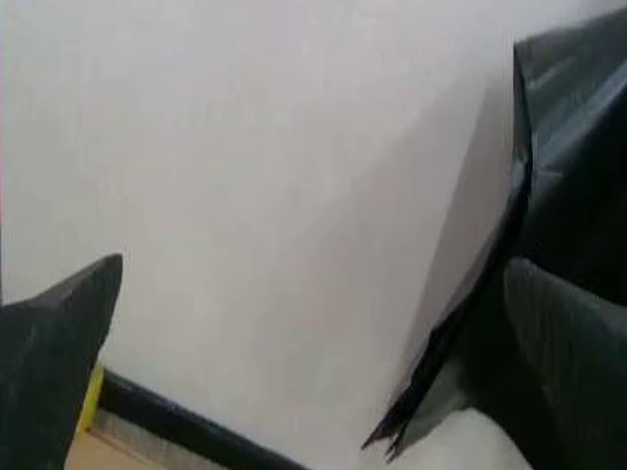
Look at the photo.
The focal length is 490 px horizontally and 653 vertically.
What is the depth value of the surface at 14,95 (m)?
0.501

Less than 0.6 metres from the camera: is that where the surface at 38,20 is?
yes

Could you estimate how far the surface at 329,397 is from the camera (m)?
0.573

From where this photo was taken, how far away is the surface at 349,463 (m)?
0.601

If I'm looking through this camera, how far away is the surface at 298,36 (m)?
0.447

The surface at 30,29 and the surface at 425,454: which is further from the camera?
surface at 425,454

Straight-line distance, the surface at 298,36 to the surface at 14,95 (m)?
0.314

